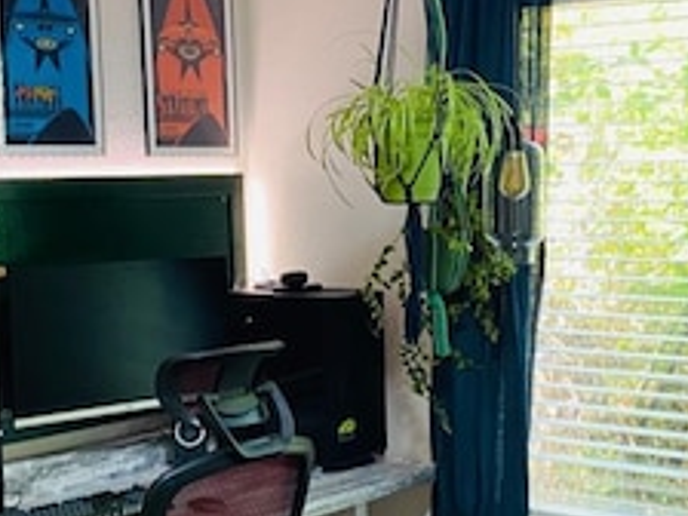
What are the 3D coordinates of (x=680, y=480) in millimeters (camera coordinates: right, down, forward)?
(843, 558, 3589)

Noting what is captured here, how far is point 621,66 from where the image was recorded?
361 centimetres

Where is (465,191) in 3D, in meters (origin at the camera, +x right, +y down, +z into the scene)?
(0.30, -0.16, 3.55)

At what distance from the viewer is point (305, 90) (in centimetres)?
416

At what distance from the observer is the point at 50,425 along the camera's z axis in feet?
11.9

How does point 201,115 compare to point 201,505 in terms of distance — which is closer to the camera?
point 201,505

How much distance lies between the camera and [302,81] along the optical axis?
417 cm

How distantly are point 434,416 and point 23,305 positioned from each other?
1132mm

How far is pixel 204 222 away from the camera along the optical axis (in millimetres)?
4123

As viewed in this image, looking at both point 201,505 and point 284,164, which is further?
point 284,164

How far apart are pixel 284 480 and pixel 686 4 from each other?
152cm

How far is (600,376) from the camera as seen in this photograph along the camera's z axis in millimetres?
3697

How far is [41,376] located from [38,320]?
0.13 metres

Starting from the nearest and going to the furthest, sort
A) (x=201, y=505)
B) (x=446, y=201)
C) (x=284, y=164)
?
(x=201, y=505)
(x=446, y=201)
(x=284, y=164)

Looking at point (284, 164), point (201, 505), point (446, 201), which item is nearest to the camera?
point (201, 505)

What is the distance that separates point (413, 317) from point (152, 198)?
2.56 feet

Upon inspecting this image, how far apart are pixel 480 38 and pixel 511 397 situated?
3.01 feet

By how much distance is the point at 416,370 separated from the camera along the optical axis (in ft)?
12.3

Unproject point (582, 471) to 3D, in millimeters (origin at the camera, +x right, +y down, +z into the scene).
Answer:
(623, 559, 3757)

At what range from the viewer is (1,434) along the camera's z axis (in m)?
3.41

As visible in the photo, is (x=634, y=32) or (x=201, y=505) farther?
(x=634, y=32)

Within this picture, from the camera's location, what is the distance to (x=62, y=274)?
3.45 metres

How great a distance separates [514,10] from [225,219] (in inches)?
42.3
